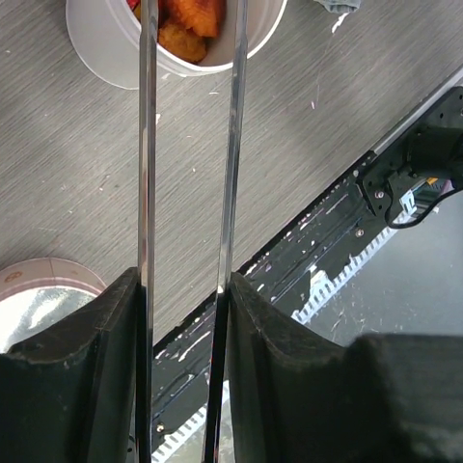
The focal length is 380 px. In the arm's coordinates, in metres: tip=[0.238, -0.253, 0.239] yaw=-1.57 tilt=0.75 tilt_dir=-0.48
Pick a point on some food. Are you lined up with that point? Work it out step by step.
Food: at (189, 21)
Spot straight below the gripper: (86, 199)
Offset right in the image ≈ 0.063 m
Offset up in the image ≈ 0.136 m
Image right, in the arm's axes = (cos(yaw), sin(yaw)) = (cos(-1.57), sin(-1.57)) = (0.001, -1.000)
Image up, in the arm's axes = (-sin(yaw), cos(yaw)) = (1.000, 0.001)
Move = offset right × image right + offset up × image up = 0.063 × (0.001, -1.000) + 0.136 × (1.000, 0.001) = (0.136, -0.063) m
New position = tip + move = (0.238, -0.253) + (0.136, -0.063) = (0.374, -0.316) m
Distance to move = √(0.136² + (-0.063)²) = 0.150 m
Lined up (within 0.02 m)? 0.150 ≥ 0.02, so no
